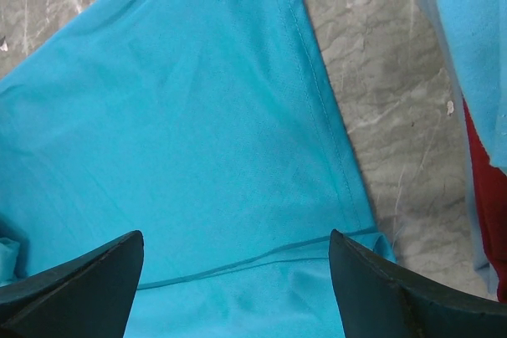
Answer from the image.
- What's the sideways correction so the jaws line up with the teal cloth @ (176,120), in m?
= left by 0.048
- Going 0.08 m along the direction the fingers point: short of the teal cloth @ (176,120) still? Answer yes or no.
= Yes
